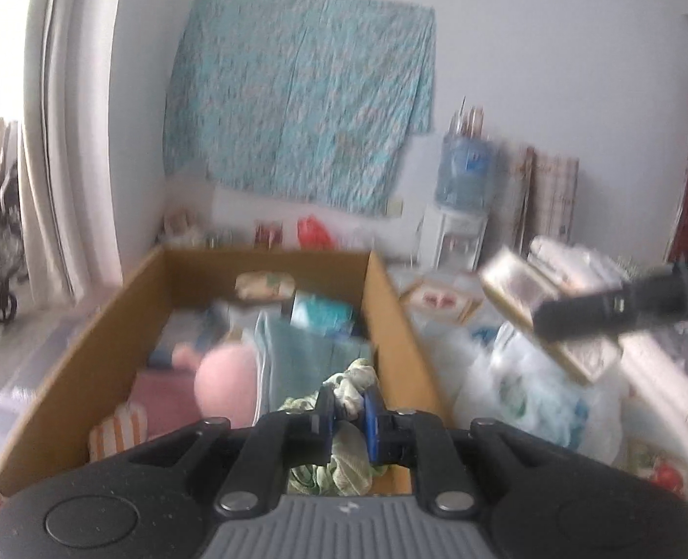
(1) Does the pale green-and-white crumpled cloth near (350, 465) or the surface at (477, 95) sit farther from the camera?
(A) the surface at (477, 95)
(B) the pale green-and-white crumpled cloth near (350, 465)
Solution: A
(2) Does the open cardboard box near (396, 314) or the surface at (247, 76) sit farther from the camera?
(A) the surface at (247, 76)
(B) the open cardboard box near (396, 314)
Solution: A
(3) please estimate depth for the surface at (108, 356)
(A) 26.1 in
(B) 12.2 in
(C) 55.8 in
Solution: B
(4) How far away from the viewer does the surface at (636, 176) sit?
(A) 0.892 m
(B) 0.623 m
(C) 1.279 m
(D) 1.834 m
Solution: D
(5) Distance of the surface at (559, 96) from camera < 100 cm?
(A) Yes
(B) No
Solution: B
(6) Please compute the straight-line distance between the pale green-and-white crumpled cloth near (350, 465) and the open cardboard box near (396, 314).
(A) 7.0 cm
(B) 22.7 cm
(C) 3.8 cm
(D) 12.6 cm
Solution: B
